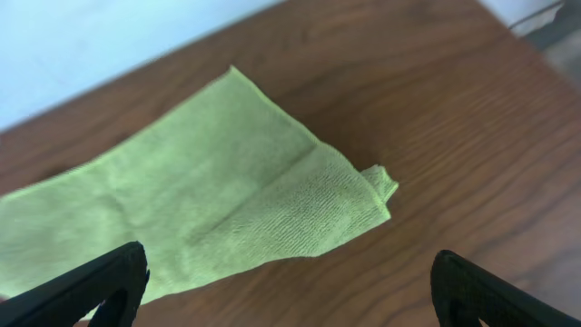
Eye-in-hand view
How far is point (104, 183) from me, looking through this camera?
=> Around 0.26 metres.
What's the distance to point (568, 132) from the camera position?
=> Depth: 0.25 metres.
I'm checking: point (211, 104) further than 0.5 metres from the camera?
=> No
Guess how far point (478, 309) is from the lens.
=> It's about 0.07 metres away.
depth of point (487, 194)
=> 0.24 metres or so.
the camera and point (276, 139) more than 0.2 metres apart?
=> Yes
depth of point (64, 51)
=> Its depth is about 0.26 metres.
